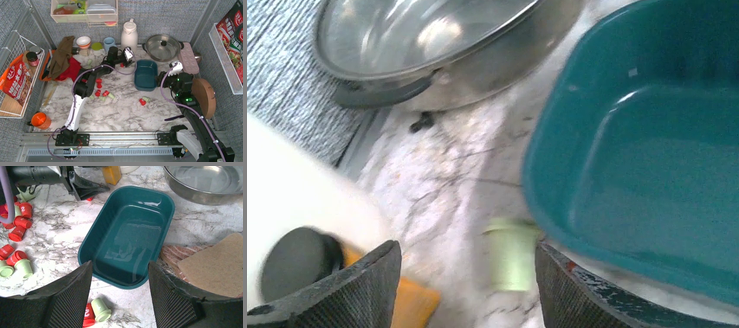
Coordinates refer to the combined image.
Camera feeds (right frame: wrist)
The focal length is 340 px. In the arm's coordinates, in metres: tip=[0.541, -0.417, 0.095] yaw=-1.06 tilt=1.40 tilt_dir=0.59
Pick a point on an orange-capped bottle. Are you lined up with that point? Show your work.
Orange-capped bottle: at (405, 302)
Where the gripper would land if it went straight down: (501, 286)
Gap right in the picture ≈ -0.053 m
Gap up in the picture ≈ -0.009 m
Picture right, in the arm's axes = (cos(yaw), sin(yaw)) = (cos(-1.06), sin(-1.06)) = (0.489, -0.872)
Picture up, in the arm's axes = (-sin(yaw), cos(yaw)) = (0.872, 0.489)
Move = gap right × picture right + gap up × picture up = -0.053 × (0.489, -0.872) + (-0.009) × (0.872, 0.489) = (-0.034, 0.042) m
Target = tip + move = (0.541, -0.417) + (-0.034, 0.042) = (0.507, -0.375) m
Length of the move = √((-0.034)² + 0.042²) = 0.054 m
Lined up (within 0.02 m)? 0.054 ≥ 0.02, so no
